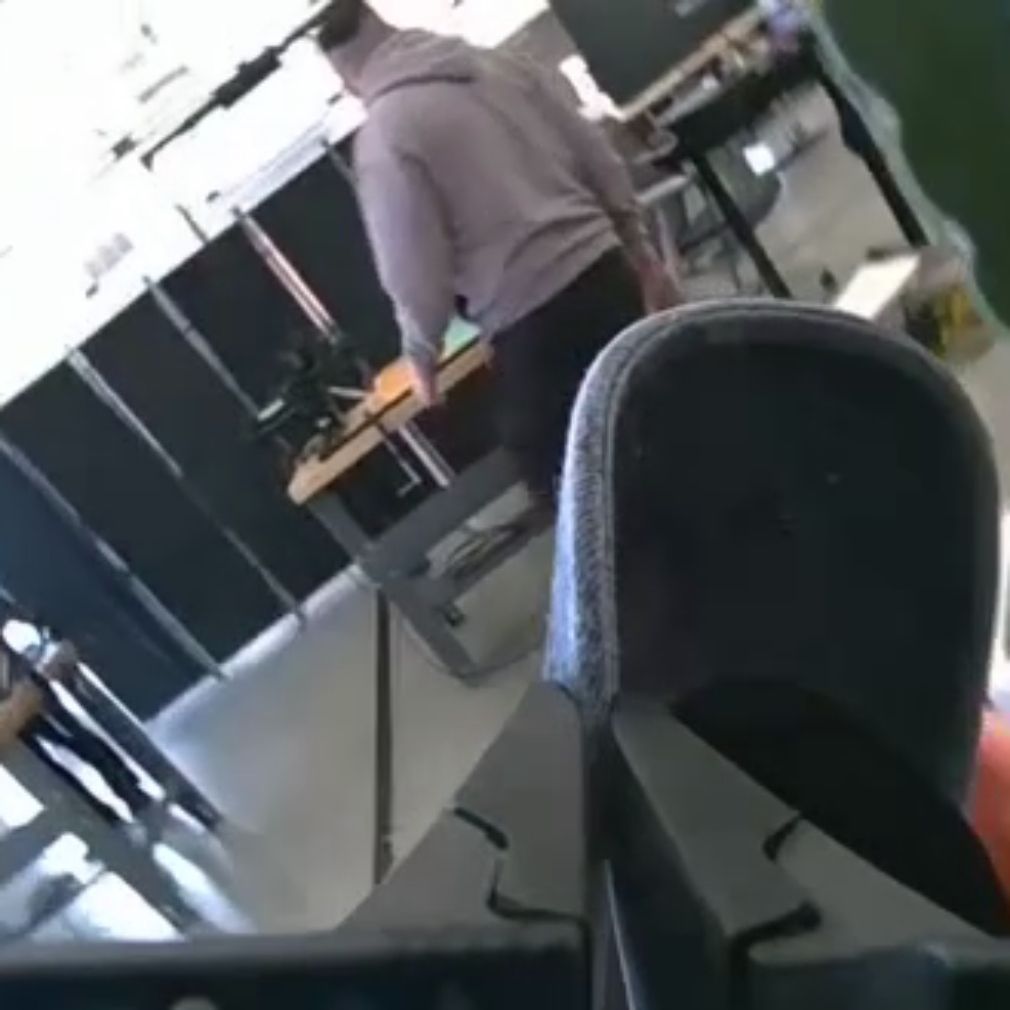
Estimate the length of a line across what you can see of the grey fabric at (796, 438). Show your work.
Real size ≈ 5.3 cm
Edges: (758, 677), (817, 308)
Size in the image = sqrt((817 - 758)^2 + (677 - 308)^2) = 374 px
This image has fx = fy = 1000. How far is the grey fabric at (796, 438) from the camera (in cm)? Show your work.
Depth = focal length * real size / size in the image = 1000 * 5.3 / 374 = 14.2 cm
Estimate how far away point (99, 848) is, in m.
2.971
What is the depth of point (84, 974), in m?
0.035
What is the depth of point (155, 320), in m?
3.624
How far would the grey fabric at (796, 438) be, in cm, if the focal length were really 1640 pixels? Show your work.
Depth = focal length * real size / size in the image = 1640 * 5.3 / 374 = 23.2 cm
